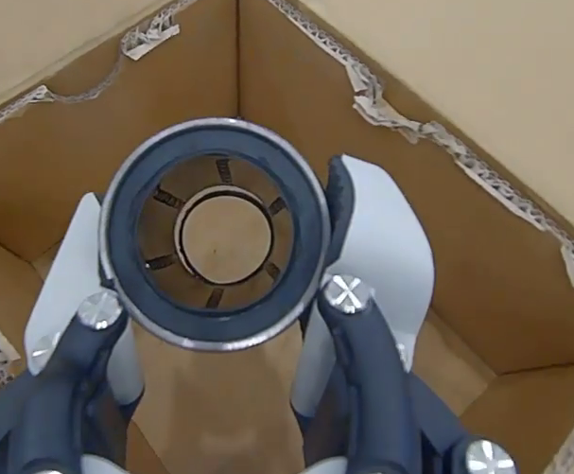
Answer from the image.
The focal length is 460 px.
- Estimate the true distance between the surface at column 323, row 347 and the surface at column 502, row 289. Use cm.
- Around 21.3 centimetres, point to point.
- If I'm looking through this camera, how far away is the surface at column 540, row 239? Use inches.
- Maybe 8.7 inches.
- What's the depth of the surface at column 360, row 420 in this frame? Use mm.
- It's 73 millimetres away.
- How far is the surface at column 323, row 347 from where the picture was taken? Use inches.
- The depth is 3.5 inches.
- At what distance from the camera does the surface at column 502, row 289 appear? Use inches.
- Estimated at 10.6 inches.
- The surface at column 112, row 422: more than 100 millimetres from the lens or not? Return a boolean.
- false
